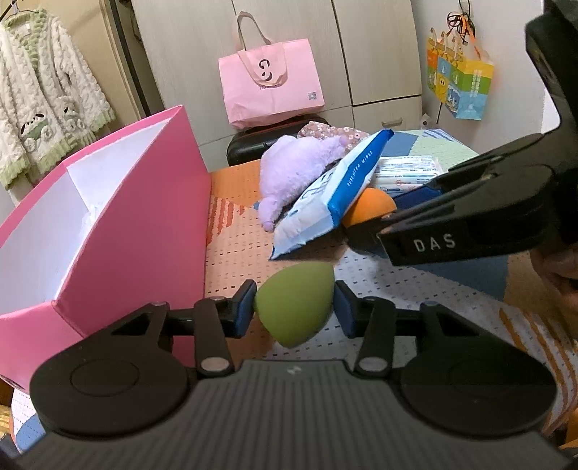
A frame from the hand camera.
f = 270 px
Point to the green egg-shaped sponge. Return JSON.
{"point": [291, 302]}
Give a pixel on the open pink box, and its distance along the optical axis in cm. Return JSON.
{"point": [145, 217], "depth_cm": 13}
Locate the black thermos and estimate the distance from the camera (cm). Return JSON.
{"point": null, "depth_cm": null}
